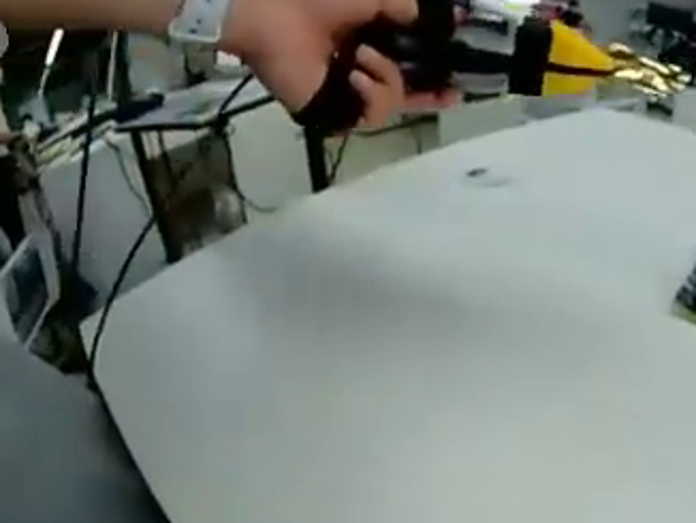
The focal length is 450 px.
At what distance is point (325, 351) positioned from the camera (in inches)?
11.26

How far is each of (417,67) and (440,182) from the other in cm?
28.3

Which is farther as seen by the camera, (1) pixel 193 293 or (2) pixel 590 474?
(1) pixel 193 293

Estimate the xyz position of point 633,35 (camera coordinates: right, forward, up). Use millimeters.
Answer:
(3138, 4186, 2972)

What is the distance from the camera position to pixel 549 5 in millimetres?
4599

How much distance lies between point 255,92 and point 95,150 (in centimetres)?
115.8

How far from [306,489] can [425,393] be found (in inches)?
3.38

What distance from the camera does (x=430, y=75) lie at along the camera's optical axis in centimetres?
25.5

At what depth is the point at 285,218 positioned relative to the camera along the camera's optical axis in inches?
19.35

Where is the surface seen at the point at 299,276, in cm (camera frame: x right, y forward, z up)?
(-4.0, 37.5, -1.2)

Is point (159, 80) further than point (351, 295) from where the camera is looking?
Yes

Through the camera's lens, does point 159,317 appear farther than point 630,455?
Yes

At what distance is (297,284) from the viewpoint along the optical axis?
0.366m

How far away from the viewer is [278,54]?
0.218 m

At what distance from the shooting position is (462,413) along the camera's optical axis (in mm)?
223

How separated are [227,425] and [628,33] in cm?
596.8

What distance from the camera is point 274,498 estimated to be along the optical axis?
7.71 inches
